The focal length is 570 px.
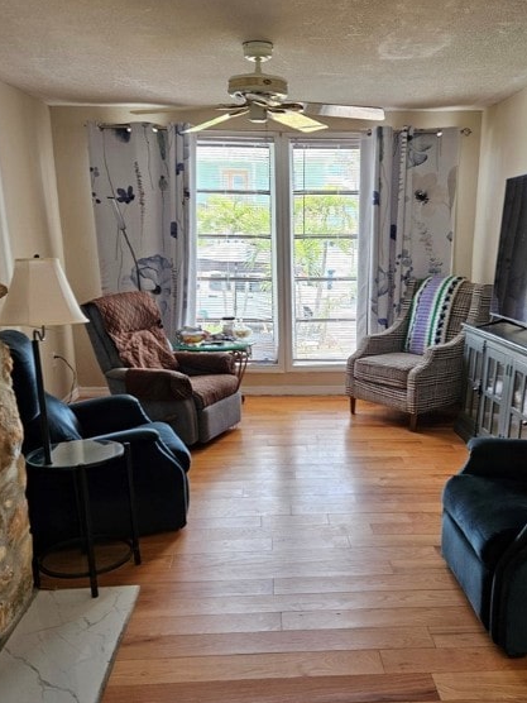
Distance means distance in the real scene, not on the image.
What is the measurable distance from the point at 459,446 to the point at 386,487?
0.96m

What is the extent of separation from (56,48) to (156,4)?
996 mm

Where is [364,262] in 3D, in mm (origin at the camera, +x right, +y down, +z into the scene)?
(917, -792, 5199)

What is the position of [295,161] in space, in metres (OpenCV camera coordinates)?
(0.29, -1.65, 5.16)

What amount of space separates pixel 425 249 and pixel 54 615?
4.08 m

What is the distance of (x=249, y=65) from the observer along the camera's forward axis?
365cm

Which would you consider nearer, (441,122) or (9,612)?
(9,612)

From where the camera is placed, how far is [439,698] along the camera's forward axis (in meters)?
1.77

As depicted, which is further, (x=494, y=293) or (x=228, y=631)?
(x=494, y=293)

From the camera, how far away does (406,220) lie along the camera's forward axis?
5.02m

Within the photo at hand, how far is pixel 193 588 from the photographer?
244 cm

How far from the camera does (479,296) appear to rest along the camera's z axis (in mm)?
4387

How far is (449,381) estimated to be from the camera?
4.31 metres

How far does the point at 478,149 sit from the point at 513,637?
429 cm

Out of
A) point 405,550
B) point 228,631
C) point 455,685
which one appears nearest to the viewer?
point 455,685

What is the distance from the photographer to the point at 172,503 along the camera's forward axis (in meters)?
2.88

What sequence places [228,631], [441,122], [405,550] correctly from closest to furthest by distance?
1. [228,631]
2. [405,550]
3. [441,122]

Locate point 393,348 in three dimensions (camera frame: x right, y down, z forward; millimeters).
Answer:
(1124, -21, 4891)

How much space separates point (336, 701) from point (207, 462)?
2223 millimetres

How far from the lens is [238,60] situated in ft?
11.4

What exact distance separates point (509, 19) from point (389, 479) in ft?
8.15

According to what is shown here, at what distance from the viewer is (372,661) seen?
1946 millimetres

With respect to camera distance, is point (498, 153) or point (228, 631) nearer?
point (228, 631)
